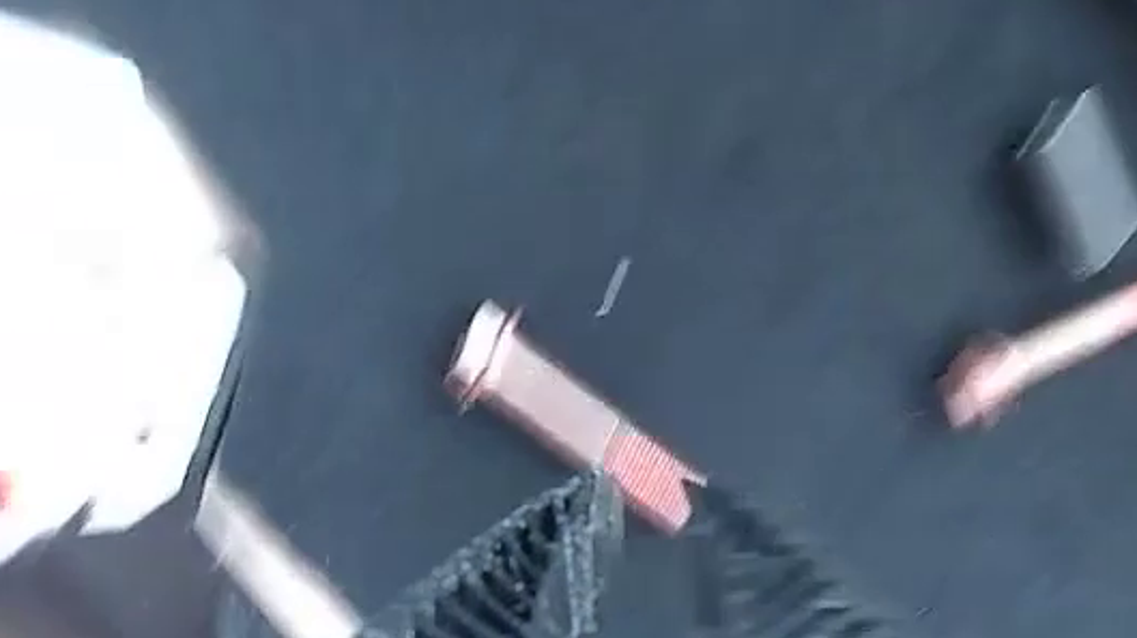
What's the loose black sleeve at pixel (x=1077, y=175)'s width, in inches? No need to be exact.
1 in.
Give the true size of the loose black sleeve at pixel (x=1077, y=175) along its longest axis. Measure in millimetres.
44 mm.
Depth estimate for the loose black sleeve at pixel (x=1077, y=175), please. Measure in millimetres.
249 mm.
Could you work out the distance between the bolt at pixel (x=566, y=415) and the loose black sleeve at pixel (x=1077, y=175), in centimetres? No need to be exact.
15 cm.
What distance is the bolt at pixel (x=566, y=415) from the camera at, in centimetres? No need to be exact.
27 cm.
